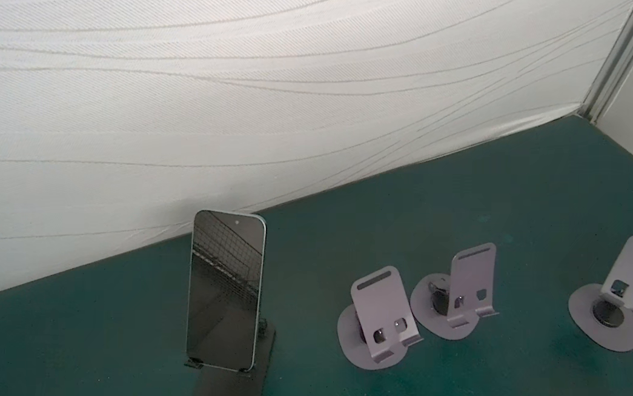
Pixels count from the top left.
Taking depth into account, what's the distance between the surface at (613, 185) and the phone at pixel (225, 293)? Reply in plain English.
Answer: The Euclidean distance from the surface at (613, 185) to the phone at pixel (225, 293) measures 617 mm.
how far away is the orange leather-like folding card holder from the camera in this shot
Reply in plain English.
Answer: I can't answer that: there isn't an orange leather-like folding card holder in the photo.
